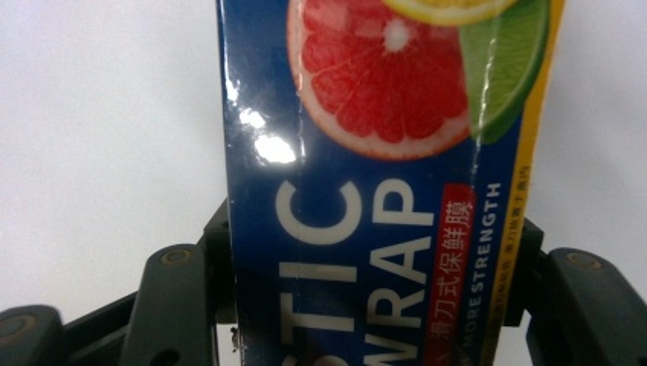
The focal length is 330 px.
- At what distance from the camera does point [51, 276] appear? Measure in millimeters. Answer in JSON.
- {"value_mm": 168}
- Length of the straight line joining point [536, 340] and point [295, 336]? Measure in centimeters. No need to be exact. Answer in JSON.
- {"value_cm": 5}
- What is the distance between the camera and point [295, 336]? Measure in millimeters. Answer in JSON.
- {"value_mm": 72}
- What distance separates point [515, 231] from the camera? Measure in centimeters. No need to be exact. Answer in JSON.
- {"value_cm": 6}
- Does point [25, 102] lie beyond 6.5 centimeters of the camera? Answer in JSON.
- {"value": true}
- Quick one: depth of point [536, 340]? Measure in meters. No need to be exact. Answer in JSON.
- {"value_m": 0.07}
